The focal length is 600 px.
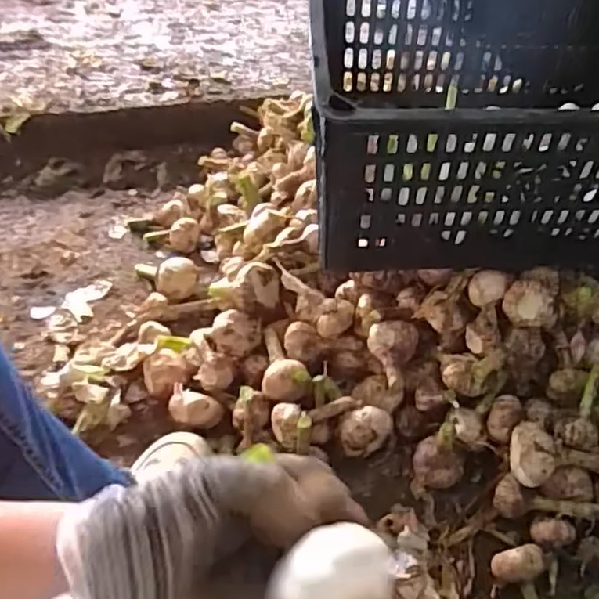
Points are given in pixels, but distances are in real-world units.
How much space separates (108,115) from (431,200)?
835 millimetres

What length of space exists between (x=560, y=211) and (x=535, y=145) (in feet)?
0.363

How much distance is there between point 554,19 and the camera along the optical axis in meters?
0.678

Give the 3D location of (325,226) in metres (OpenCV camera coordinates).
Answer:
(0.028, -0.073, 0.608)

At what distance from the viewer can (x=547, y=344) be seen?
666mm

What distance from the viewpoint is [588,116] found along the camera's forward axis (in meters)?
0.480

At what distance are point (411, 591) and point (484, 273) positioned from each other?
0.340 meters

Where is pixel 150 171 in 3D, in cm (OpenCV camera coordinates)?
(-27.5, -24.3, 120.6)

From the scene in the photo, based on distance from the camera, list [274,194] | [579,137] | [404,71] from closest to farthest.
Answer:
[579,137], [404,71], [274,194]

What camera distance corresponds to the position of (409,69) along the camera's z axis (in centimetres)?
75.5

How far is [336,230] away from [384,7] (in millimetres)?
289

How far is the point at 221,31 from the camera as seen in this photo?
140.6 centimetres

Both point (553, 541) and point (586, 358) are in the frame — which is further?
point (586, 358)

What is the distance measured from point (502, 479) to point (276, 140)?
2.350 ft

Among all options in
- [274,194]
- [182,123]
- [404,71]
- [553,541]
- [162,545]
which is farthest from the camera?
[182,123]

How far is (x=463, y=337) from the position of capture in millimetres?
703

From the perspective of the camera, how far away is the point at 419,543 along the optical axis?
24.27 inches

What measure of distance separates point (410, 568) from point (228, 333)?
13.83 inches

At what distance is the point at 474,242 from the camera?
66.5 centimetres

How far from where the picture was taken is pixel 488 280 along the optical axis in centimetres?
66.1

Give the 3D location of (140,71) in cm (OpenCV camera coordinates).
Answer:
(-31.5, -46.4, 129.1)

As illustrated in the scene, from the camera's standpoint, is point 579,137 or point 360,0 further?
point 360,0

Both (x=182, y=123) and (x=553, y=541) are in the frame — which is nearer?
(x=553, y=541)
